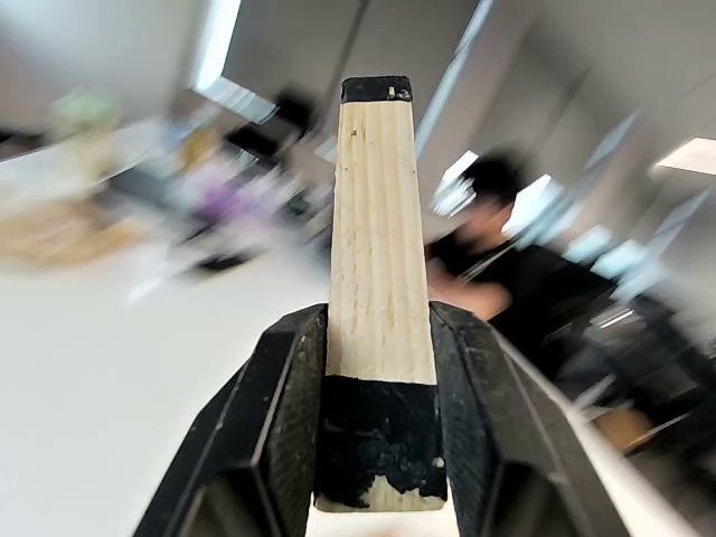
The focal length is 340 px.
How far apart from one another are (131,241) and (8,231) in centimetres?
16.0

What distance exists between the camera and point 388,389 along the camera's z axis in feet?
0.289

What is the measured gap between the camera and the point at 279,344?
73 millimetres

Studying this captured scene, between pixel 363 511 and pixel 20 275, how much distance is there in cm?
49.9

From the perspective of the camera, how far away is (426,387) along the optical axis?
3.47 inches

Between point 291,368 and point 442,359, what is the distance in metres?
0.037

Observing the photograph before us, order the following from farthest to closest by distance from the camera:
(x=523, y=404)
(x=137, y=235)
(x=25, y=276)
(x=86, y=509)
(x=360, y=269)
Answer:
(x=137, y=235)
(x=25, y=276)
(x=86, y=509)
(x=360, y=269)
(x=523, y=404)

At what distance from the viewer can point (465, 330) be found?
0.253 ft

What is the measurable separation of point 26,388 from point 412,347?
34.0cm

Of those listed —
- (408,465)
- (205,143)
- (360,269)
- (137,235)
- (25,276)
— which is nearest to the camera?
(408,465)

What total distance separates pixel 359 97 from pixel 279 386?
12.0 centimetres

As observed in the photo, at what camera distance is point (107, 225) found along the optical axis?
51.2cm

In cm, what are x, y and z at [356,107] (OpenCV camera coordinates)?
(-0.5, -7.2, 13.3)

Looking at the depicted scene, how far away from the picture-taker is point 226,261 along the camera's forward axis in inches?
25.20

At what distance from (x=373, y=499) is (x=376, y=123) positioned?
12.3cm

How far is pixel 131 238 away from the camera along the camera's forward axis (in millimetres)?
551

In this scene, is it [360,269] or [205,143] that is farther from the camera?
[205,143]

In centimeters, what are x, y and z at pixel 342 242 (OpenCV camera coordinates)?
(-0.9, -1.5, 10.8)

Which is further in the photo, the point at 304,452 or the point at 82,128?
the point at 82,128

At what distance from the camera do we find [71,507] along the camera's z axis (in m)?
0.213

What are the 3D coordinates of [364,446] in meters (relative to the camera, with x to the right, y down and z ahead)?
(-0.001, 0.038, 0.084)

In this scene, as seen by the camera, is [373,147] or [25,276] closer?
[373,147]

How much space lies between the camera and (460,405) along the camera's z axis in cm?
6.7
